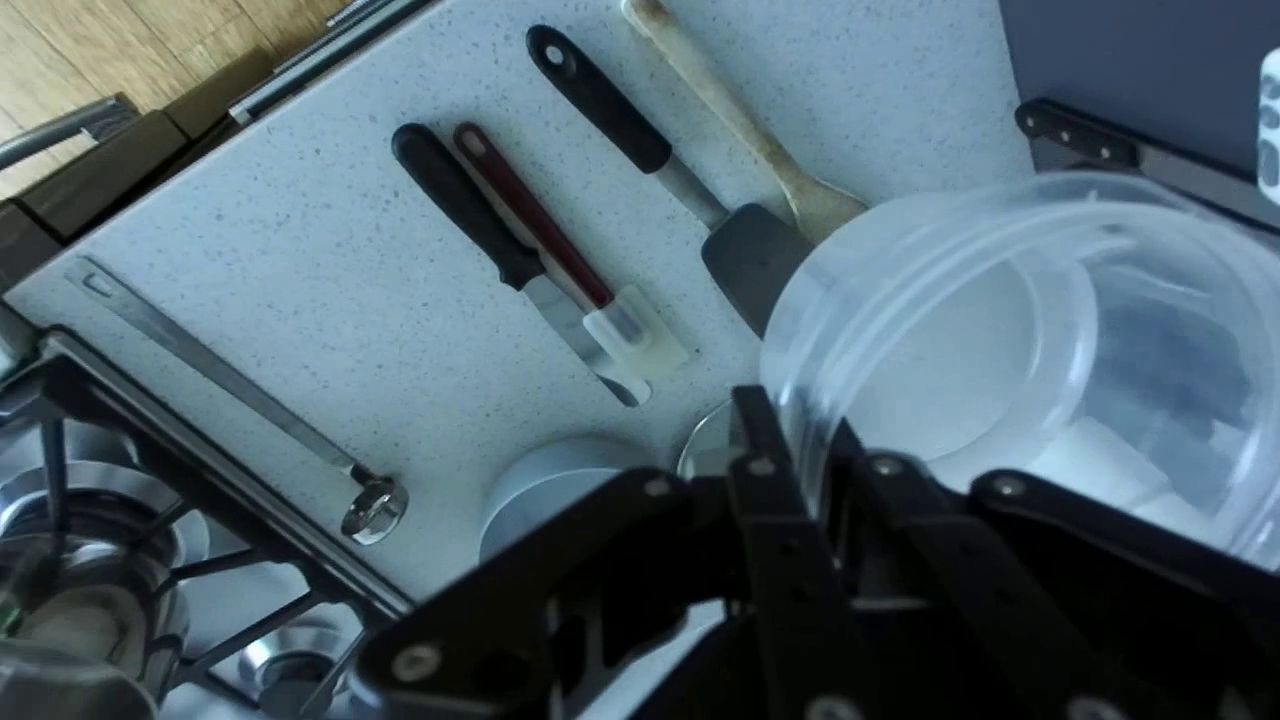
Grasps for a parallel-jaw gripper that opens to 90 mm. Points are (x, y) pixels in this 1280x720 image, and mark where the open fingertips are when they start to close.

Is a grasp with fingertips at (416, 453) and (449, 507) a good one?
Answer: No

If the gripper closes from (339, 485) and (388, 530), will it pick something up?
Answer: Yes

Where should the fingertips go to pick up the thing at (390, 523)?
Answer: [[332, 517], [420, 487]]

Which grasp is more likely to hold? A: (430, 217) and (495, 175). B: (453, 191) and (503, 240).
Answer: A

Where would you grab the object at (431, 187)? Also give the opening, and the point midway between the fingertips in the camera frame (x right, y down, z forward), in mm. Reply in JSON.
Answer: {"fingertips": [[444, 229], [503, 190]], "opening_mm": 49, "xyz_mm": [-118, -104, 503]}

